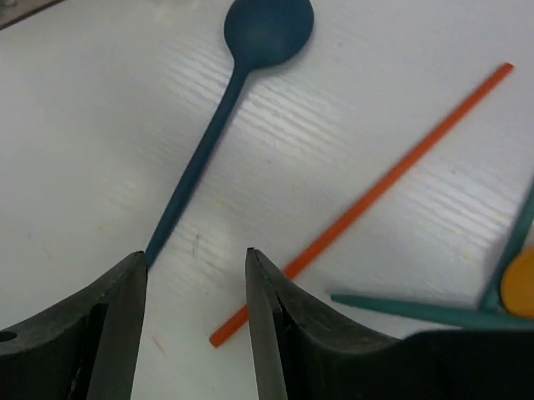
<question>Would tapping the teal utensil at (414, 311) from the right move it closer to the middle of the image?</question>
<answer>yes</answer>
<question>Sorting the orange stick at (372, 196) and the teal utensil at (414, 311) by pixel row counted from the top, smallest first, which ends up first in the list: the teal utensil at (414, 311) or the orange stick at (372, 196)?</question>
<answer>the orange stick</answer>
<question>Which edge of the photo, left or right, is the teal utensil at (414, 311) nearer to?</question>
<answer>right</answer>
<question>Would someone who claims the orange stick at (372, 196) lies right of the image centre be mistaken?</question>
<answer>no</answer>
